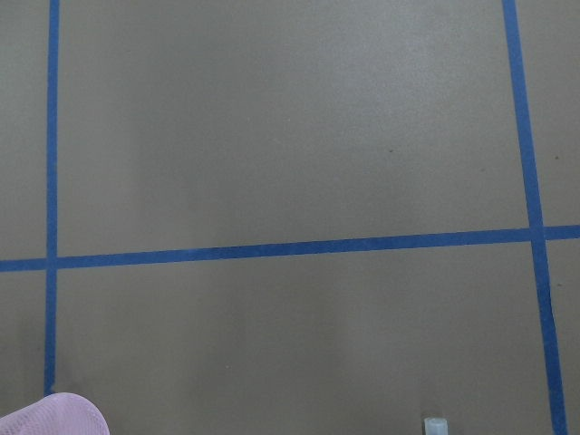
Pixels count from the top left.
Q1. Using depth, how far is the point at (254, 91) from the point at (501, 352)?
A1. 282 mm

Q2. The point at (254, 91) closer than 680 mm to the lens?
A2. yes

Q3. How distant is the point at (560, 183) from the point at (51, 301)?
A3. 422 mm

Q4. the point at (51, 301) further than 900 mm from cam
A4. no

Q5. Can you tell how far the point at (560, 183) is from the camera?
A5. 315 mm

